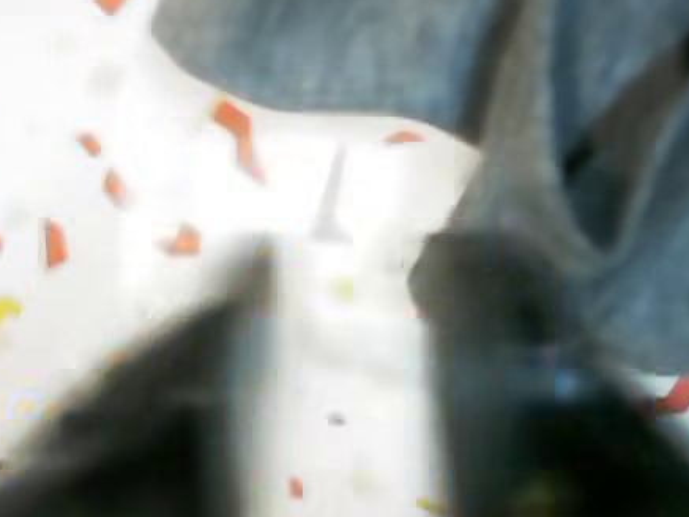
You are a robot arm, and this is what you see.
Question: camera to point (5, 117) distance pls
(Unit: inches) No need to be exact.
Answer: 8 inches, roughly.

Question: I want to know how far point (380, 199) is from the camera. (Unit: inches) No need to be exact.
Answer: It's 8 inches away.

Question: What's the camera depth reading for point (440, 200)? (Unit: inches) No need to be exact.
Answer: I'd estimate 7 inches.

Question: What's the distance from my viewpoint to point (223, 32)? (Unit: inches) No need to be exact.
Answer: Estimated at 6 inches.

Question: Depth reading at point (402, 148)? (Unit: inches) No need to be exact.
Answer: Around 7 inches.

